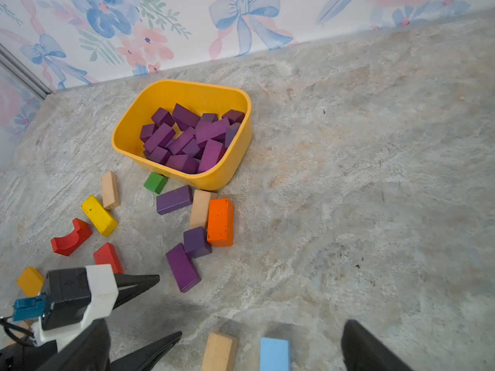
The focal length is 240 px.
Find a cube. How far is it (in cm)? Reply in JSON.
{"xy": [196, 241], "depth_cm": 35.3}
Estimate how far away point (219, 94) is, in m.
0.42
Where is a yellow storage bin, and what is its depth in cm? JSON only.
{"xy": [222, 177], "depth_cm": 37.5}
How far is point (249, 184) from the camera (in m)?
0.40
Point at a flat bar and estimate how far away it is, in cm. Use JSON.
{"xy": [183, 267], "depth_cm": 35.9}
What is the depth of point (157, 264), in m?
0.39
